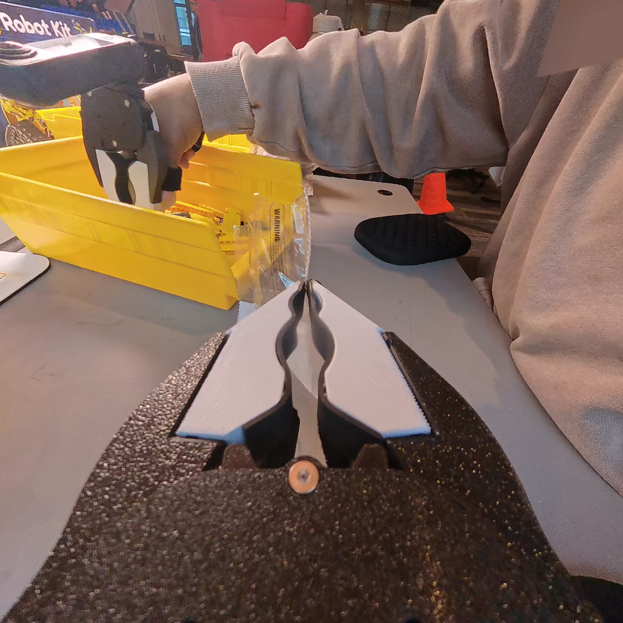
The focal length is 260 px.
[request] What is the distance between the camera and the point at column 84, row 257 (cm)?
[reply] Estimated at 28.7 cm.
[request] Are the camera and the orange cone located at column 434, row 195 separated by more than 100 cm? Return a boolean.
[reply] true
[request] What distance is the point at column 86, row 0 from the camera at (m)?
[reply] Estimated at 0.464 m.
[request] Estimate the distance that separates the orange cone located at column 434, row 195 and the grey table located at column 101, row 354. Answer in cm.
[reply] approx 262.3 cm
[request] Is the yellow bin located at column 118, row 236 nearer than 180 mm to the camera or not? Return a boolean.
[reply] false
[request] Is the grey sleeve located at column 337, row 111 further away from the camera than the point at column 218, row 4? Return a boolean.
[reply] false
